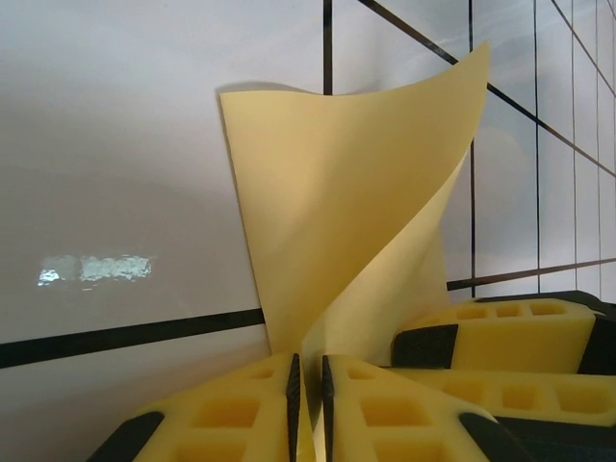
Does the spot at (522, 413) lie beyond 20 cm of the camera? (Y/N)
N
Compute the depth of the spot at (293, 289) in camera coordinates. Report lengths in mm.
Estimated at 100 mm.
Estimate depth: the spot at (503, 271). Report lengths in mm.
That's 207 mm.
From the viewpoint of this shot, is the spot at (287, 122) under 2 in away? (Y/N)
N
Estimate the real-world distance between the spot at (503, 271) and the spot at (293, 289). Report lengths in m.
It's about 0.154 m.
